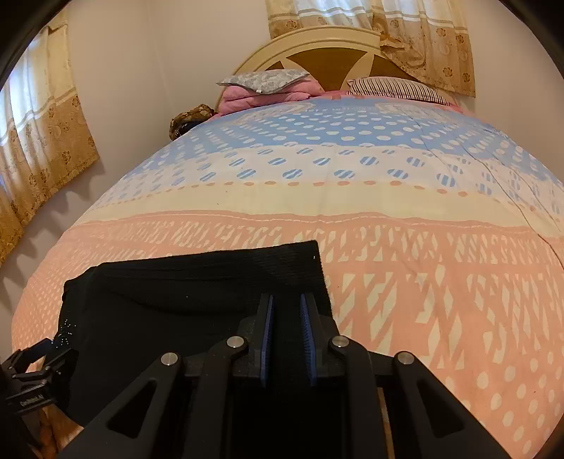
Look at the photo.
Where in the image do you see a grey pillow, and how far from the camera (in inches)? (262, 79), 36 inches
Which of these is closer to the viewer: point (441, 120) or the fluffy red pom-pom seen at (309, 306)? No fluffy red pom-pom in view.
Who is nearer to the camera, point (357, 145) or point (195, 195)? point (195, 195)
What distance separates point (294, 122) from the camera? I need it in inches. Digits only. 22
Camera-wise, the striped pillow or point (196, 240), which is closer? point (196, 240)
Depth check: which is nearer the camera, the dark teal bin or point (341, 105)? No dark teal bin in view.
